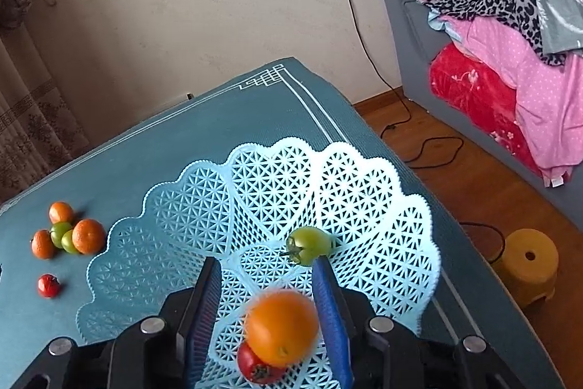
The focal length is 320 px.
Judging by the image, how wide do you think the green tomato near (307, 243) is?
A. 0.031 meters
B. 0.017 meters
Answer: A.
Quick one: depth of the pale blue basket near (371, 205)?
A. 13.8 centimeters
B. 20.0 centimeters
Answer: B.
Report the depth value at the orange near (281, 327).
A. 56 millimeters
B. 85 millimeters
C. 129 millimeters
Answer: C.
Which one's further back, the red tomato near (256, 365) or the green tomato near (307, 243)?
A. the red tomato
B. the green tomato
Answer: B.
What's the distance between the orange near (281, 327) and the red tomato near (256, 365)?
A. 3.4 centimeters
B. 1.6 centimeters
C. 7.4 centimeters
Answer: A.
